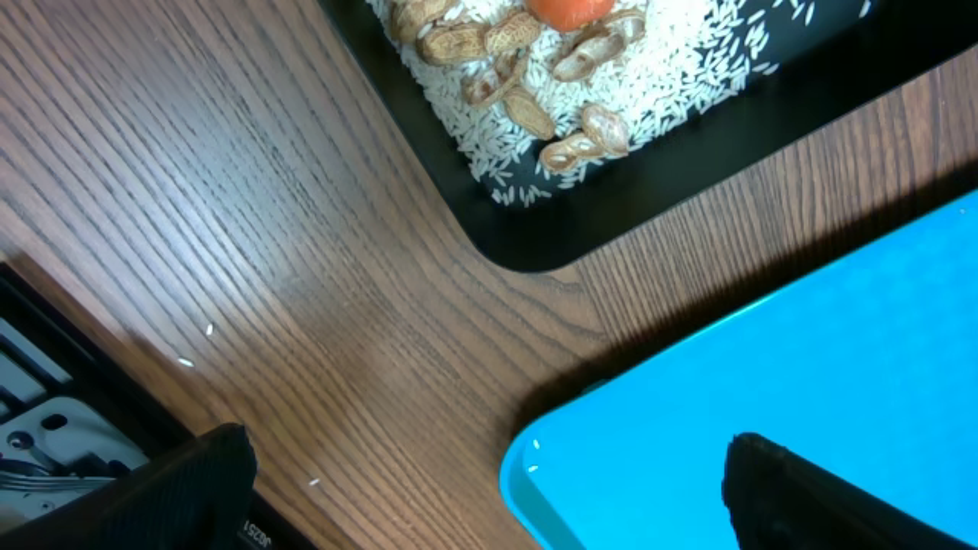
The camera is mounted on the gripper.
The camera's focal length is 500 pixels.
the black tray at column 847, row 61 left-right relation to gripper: right
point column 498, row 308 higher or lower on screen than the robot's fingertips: higher
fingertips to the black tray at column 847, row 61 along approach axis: 12 cm
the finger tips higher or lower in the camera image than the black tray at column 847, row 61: lower
